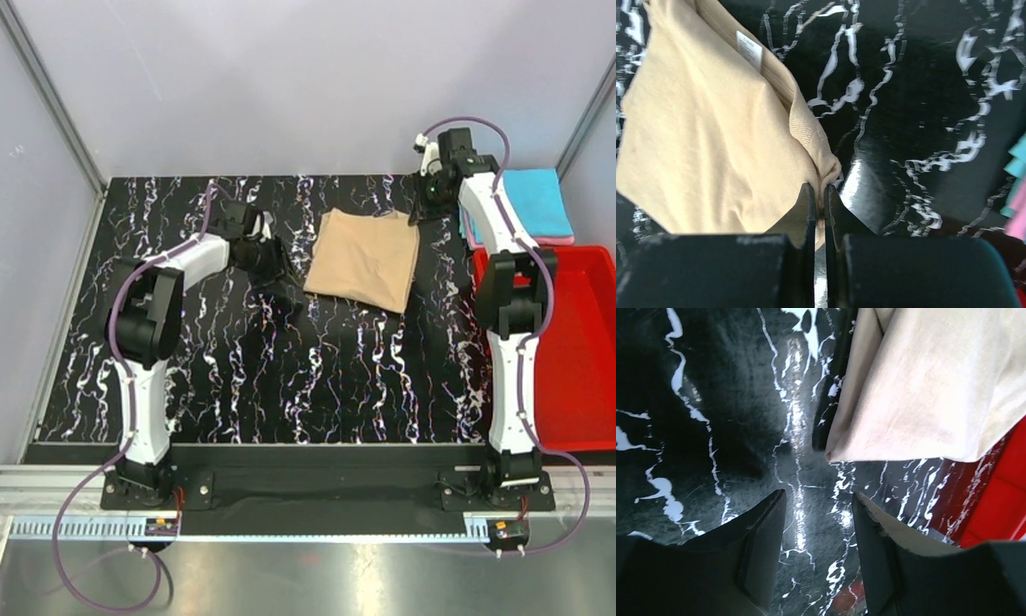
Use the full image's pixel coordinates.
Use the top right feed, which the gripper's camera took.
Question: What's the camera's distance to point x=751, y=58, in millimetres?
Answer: Approximately 196 millimetres

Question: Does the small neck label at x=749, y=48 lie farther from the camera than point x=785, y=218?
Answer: Yes

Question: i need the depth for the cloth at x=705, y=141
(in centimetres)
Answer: Approximately 23.1 centimetres

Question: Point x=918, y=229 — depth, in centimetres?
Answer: Approximately 23.6 centimetres

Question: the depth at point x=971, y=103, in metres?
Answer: Approximately 0.197 metres

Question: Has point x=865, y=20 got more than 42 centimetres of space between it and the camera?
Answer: No

